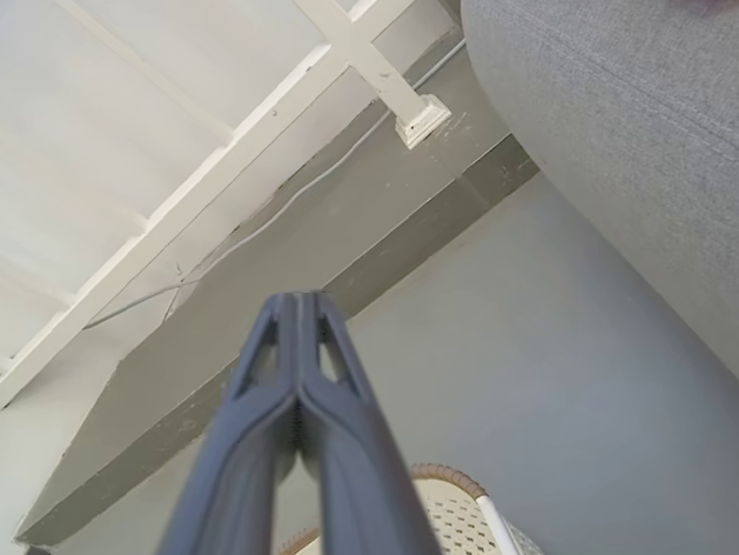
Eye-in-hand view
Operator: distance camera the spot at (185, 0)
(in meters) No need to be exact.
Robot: about 0.86 m
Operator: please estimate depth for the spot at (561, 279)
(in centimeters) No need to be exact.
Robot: about 64 cm
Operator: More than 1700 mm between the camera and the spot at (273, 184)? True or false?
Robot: false
